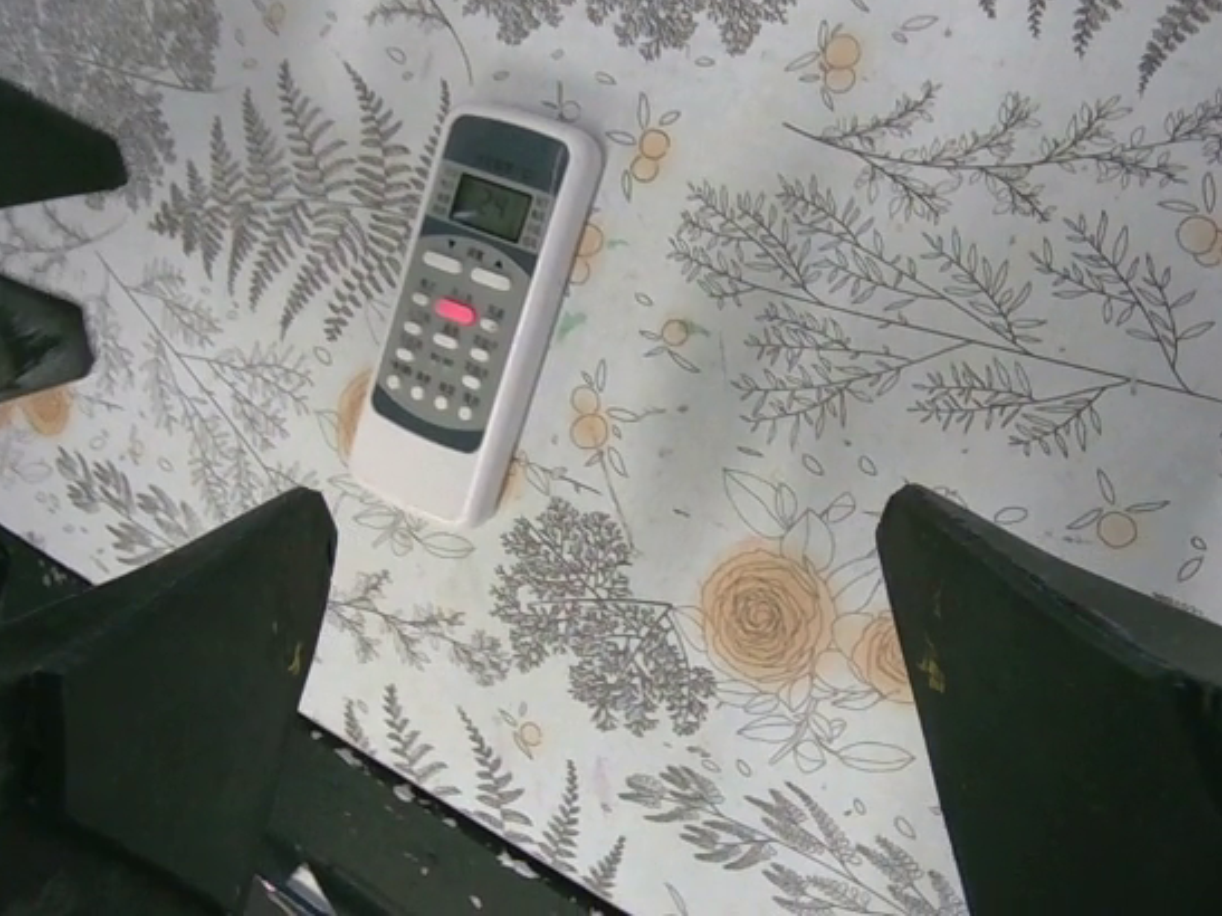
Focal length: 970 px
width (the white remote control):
5.3 centimeters
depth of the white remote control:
29.8 centimeters
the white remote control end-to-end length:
13.0 centimeters
